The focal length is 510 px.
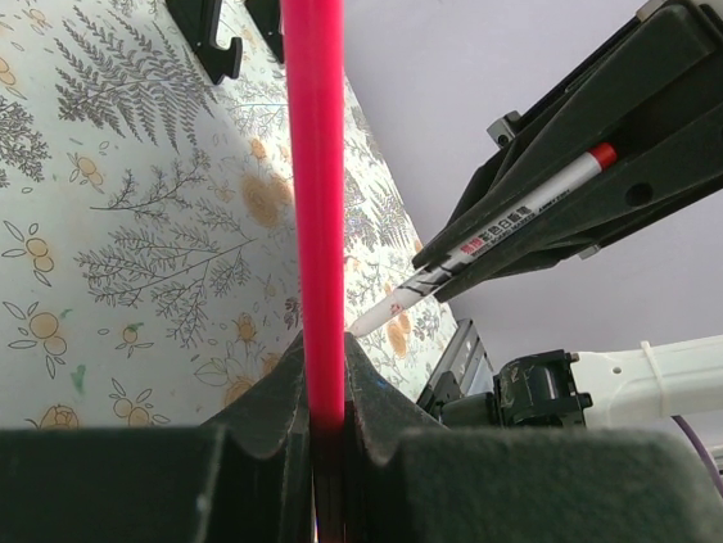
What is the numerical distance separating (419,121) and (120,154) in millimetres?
548

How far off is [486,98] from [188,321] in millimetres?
586

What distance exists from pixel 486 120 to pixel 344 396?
701mm

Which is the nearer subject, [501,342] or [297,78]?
[297,78]

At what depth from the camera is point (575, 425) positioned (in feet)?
1.471

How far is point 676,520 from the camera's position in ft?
0.101

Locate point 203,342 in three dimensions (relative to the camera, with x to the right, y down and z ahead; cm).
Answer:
(-9.2, 4.1, 28.7)

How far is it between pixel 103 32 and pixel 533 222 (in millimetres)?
286

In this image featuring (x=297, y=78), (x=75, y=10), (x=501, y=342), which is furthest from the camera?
(x=501, y=342)

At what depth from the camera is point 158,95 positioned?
1.094ft

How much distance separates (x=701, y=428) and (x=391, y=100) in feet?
2.100

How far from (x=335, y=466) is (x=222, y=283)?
0.805 ft

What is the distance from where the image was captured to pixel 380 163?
714 mm

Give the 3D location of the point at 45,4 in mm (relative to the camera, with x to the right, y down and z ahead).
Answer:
(-178, -151, 274)

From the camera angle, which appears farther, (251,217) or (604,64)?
(251,217)

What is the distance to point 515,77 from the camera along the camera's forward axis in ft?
2.313

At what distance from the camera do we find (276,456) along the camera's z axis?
0.062m

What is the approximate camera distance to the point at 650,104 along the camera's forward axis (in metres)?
0.192

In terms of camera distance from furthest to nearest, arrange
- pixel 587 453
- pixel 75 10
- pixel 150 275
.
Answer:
pixel 75 10 > pixel 150 275 > pixel 587 453

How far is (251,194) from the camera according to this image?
15.33 inches

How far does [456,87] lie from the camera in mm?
733

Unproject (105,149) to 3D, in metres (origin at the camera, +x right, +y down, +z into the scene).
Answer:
(-0.144, -0.069, 0.275)

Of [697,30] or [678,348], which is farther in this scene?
[678,348]
